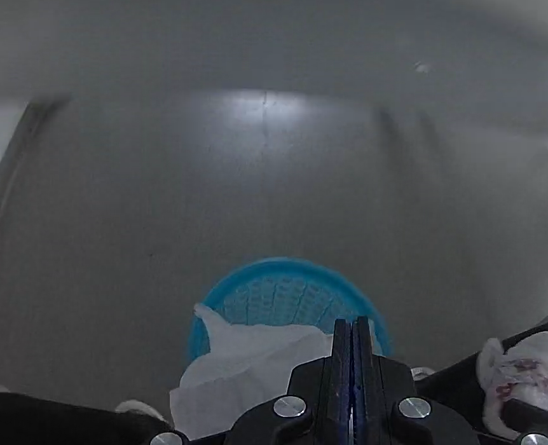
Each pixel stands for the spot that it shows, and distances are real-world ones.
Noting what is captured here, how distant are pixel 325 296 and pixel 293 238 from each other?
1.086 feet

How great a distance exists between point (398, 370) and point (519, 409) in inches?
4.59

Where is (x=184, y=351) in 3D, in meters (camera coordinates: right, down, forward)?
(-0.178, 0.242, 0.707)

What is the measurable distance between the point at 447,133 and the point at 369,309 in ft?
3.204

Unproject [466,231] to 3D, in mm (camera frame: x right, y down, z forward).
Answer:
(530, 21, 989)

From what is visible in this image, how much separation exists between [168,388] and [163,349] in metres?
0.077

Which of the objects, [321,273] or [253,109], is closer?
[321,273]

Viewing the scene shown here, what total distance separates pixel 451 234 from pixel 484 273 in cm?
14.3

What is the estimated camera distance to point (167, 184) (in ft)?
3.101

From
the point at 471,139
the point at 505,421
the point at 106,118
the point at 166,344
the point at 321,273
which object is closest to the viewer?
the point at 505,421

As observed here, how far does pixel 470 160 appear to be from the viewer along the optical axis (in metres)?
1.192

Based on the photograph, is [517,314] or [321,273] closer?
[321,273]

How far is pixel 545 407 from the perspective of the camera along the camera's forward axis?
0.148 metres

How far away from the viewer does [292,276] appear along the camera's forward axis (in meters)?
0.572

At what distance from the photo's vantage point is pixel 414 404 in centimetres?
7.4

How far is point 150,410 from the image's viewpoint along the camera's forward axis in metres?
0.595

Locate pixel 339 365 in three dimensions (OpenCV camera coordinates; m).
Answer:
(0.017, 0.038, 0.099)

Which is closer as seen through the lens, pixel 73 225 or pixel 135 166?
pixel 73 225

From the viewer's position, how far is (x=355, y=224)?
94.9 cm

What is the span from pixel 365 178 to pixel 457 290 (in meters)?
0.394

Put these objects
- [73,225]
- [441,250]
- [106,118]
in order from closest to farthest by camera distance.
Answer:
[73,225]
[441,250]
[106,118]

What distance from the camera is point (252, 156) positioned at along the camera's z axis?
104.3cm

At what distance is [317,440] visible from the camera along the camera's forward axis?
0.242 feet
